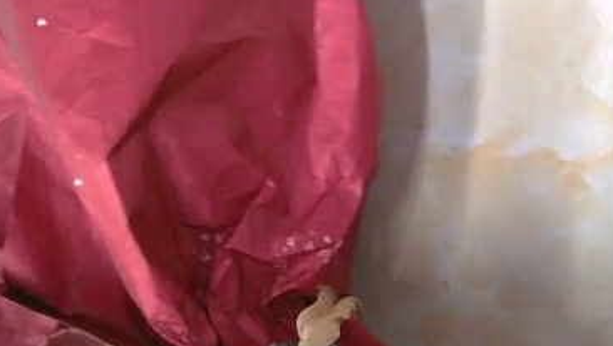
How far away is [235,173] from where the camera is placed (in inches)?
6.85

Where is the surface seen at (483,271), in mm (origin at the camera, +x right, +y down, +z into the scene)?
(49, 27, 198)

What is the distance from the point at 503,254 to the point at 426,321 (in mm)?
33

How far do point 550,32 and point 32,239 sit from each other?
0.157m

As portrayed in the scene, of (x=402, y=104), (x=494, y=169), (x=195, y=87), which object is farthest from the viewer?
(x=402, y=104)

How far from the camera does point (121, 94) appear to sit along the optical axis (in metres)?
0.159

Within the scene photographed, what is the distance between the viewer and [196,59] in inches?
6.52

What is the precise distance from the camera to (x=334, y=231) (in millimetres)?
177

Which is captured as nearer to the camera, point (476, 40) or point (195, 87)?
point (195, 87)

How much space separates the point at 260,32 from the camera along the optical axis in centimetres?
17.2

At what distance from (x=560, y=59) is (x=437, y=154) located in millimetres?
43

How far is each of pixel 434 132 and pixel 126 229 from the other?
0.096 m

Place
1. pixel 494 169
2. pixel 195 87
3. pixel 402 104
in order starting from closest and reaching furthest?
pixel 195 87 → pixel 494 169 → pixel 402 104

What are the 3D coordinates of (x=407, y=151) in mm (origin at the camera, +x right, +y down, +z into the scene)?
(31, -6, 220)

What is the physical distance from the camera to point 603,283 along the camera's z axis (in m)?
0.174

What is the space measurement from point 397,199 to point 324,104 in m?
0.055

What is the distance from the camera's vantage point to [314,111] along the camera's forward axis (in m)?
0.179

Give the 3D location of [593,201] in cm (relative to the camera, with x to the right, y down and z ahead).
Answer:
(7.1, 0.7, 17.7)

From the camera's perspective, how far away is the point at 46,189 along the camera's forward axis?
8.51 inches

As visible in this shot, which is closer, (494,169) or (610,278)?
(610,278)

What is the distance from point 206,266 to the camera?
0.178 meters

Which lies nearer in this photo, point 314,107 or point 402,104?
point 314,107

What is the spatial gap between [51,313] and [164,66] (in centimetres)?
10.3
